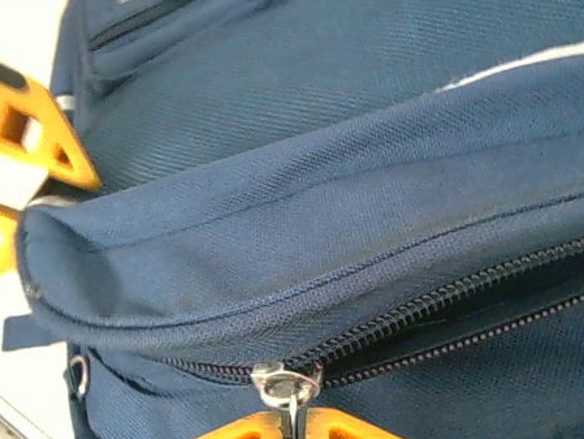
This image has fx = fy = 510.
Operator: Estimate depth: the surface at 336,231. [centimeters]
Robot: 12.5 cm.
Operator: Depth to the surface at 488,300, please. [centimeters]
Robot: 12.3 cm.
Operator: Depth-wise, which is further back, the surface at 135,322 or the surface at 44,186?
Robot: The surface at 44,186.
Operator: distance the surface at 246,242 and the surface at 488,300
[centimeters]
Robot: 6.2 cm.
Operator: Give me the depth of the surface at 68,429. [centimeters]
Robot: 31.4 cm.
